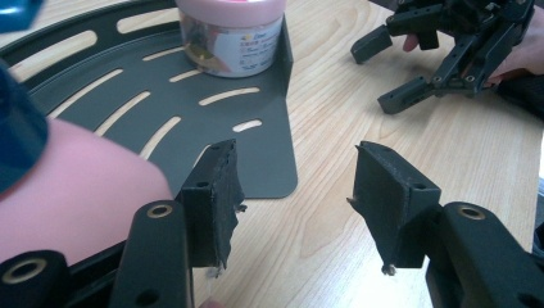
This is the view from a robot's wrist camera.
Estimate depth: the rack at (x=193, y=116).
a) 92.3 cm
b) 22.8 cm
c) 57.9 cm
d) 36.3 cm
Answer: b
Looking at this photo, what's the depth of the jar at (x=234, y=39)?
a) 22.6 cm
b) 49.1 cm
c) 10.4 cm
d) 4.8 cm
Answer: a
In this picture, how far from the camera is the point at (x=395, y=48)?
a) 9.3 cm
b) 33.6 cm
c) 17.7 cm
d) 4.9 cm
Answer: b
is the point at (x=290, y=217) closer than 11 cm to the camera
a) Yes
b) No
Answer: b
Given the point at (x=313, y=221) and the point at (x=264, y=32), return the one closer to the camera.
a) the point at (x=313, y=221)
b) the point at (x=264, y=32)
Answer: a
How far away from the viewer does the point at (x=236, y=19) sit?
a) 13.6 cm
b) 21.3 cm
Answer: b
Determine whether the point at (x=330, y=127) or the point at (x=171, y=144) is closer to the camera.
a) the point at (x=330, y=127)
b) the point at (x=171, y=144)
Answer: b
